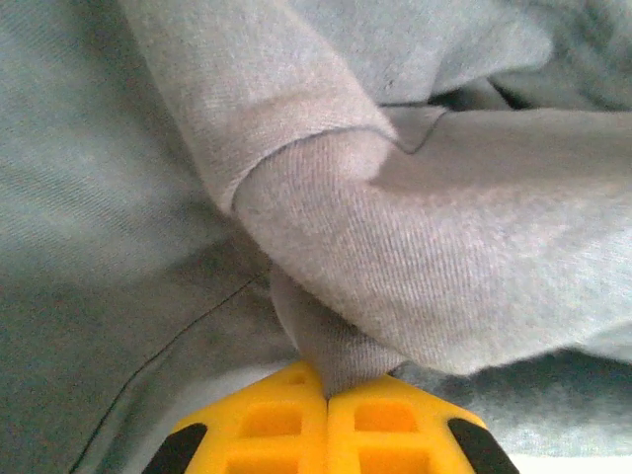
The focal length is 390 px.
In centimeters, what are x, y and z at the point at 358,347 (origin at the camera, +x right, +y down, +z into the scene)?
(0.7, 2.0, 7.0)

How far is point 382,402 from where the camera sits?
0.235ft

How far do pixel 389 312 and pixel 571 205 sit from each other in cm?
3.6

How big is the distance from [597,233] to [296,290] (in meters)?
0.054

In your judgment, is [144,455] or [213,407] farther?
[144,455]

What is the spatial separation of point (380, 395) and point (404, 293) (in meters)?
0.023

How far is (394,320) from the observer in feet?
0.214

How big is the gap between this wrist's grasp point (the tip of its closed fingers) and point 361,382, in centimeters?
2.3

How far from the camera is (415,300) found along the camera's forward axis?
0.063m

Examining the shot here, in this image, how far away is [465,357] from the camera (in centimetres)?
6.5

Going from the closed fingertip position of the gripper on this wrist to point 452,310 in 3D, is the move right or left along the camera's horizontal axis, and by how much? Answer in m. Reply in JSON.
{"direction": "right", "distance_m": 0.020}

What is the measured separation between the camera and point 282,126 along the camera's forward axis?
6.7cm

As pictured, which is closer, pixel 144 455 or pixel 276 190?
pixel 276 190

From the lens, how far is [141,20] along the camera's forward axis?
7.0cm

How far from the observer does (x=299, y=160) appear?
6.7 cm

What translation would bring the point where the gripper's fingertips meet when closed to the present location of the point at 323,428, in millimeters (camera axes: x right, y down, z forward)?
(-1, -3, -31)

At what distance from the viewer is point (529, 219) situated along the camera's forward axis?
64 mm

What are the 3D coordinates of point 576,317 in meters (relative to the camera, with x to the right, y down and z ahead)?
(0.043, 0.013, 0.064)

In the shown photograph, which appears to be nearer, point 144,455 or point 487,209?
point 487,209

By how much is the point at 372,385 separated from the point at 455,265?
1.22 inches

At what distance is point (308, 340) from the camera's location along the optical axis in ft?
0.243

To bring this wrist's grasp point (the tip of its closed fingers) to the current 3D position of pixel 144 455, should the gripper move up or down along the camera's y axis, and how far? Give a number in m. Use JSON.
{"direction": "down", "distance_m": 0.026}

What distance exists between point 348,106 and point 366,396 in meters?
0.055

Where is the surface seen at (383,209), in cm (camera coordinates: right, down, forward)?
(1.1, -0.5, 6.4)
